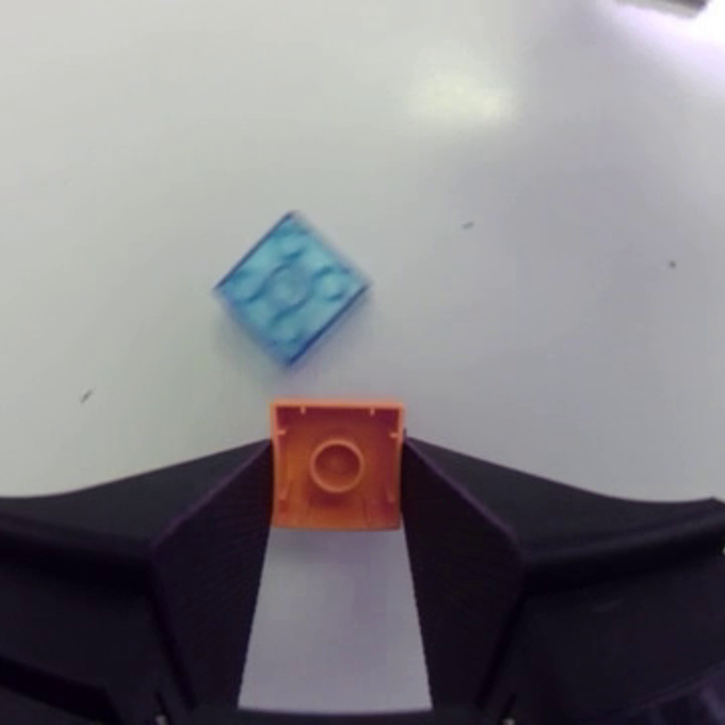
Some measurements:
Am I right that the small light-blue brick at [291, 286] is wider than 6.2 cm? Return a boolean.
False

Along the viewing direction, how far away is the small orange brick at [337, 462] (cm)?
Around 10.9 cm

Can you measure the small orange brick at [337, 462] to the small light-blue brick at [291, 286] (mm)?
Around 47 mm

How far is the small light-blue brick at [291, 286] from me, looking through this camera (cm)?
Around 12.2 cm

